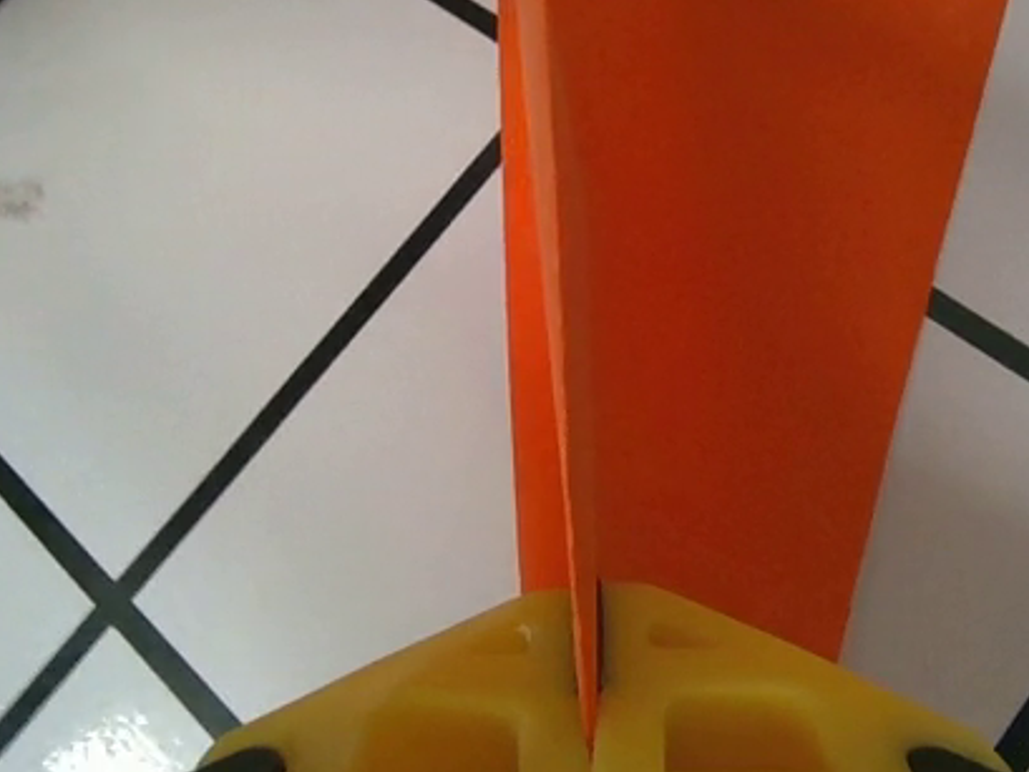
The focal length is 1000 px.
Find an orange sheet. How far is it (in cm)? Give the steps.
Position in the image: (748, 61)
Opposite edges: (507, 198), (955, 188)
Size in pixels = √((955 − 507)² + (198 − 188)²) = 448 px
True size ≈ 6.3 cm
Depth = focal length × true size / size in pixels = 1000 × 6.3 / 448 = 14.1 cm
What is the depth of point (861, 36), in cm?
14.3
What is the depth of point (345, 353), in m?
0.14
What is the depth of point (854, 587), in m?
0.12
